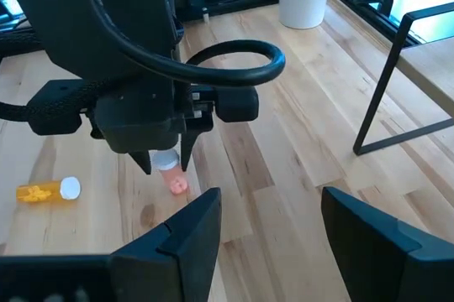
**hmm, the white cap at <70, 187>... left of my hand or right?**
left

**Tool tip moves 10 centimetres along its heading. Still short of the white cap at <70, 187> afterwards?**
yep

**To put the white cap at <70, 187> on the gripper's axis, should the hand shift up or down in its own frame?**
down

